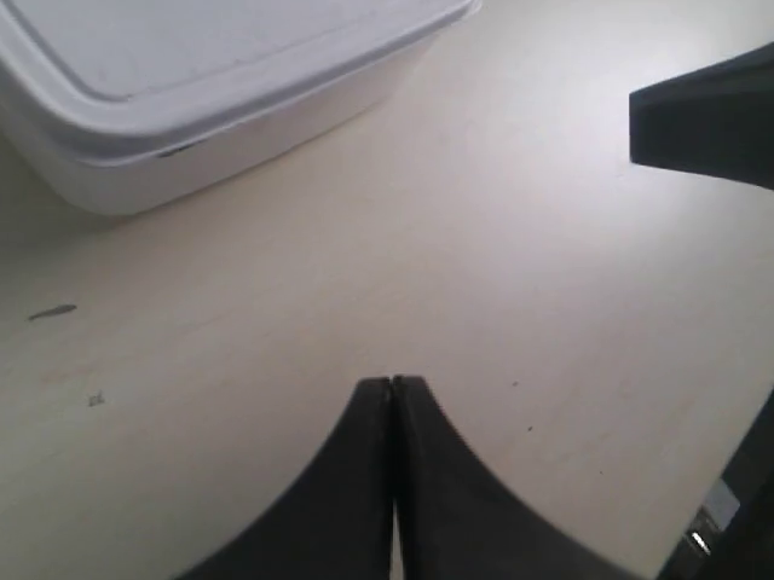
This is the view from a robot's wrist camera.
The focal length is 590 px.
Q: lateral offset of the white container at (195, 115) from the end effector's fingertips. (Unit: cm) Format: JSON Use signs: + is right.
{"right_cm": -5.2}
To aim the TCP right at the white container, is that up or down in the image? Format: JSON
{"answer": "up"}
